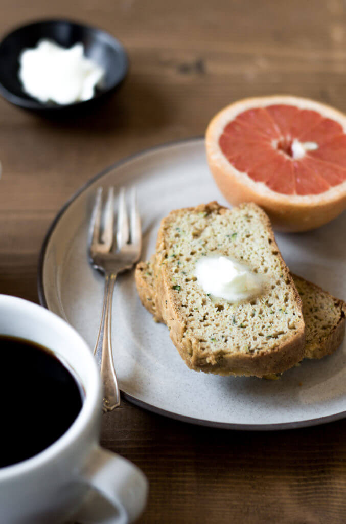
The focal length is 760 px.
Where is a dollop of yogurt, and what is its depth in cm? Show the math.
Position in the image: (59, 73)
Opposite edges: (20, 66), (101, 81)
Apparent size = √((101 − 20)² + (81 − 66)²) = 82 px
Actual size ≈ 6.2 cm
Depth = focal length × actual size / apparent size = 760 × 6.2 / 82 = 57.5 cm
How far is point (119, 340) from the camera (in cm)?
43.5
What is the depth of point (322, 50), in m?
0.68
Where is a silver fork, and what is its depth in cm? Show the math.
Position in the image: (110, 271)
Opposite edges: (106, 410), (113, 189)
Apparent size = √((113 − 106)² + (410 − 189)²) = 221 px
Actual size ≈ 13.9 cm
Depth = focal length × actual size / apparent size = 760 × 13.9 / 221 = 47.8 cm
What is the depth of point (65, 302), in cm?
45.0
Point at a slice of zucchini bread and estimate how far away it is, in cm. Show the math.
Position in the image: (218, 318)
Opposite edges: (173, 211), (273, 371)
Apparent size = √((273 − 173)² + (371 − 211)²) = 189 px
Actual size ≈ 10.6 cm
Depth = focal length × actual size / apparent size = 760 × 10.6 / 189 = 42.6 cm
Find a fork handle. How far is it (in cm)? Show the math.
Position in the image: (107, 349)
Opposite edges: (106, 274), (108, 410)
Apparent size = √((108 − 106)² + (410 − 274)²) = 136 px
Actual size ≈ 7.4 cm
Depth = focal length × actual size / apparent size = 760 × 7.4 / 136 = 41.4 cm
